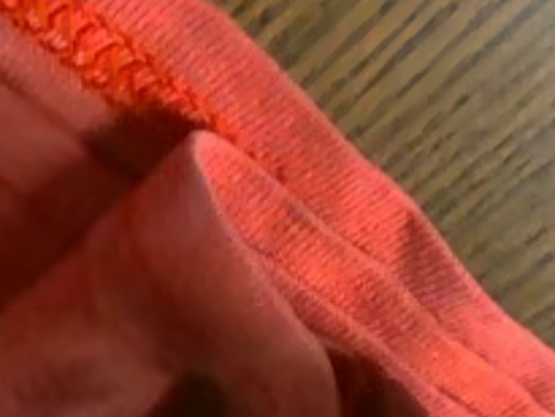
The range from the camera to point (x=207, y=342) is 3.7 in.
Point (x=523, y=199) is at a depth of 3.8 in.
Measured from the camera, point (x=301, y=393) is 3.8 in away.
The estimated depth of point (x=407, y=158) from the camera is 3.6 in.
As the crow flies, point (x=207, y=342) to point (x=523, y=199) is 1.5 in.
